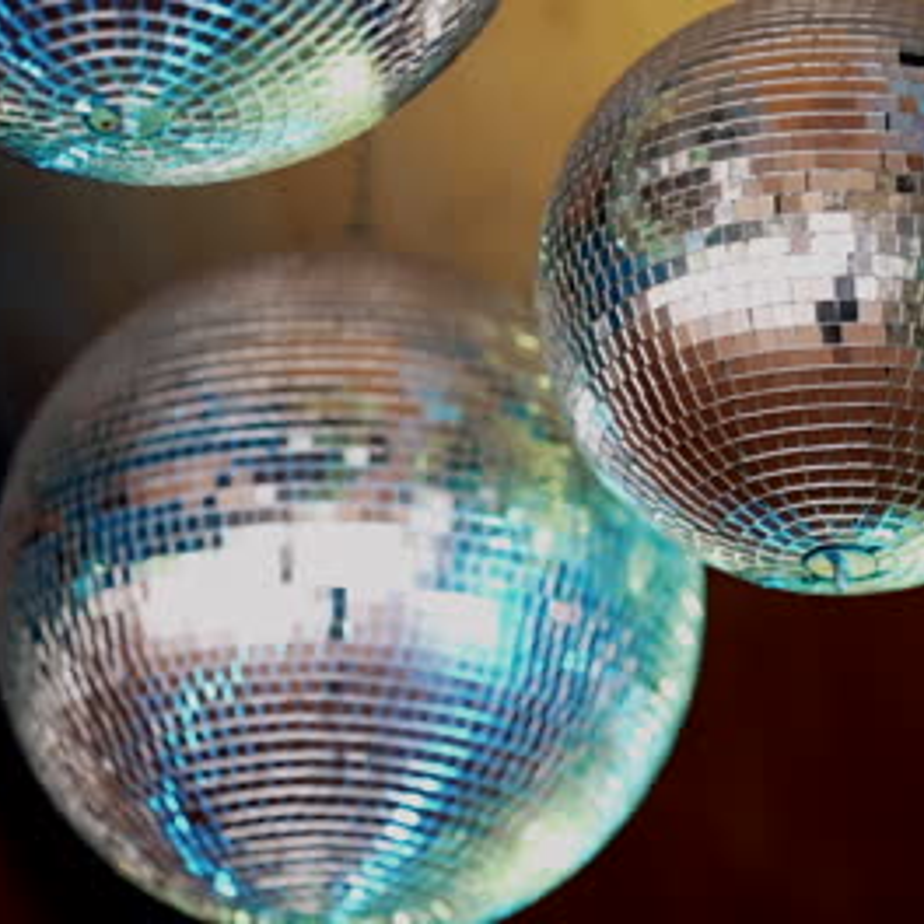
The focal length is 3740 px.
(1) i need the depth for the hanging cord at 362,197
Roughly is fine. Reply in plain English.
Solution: Maybe 6 ft.
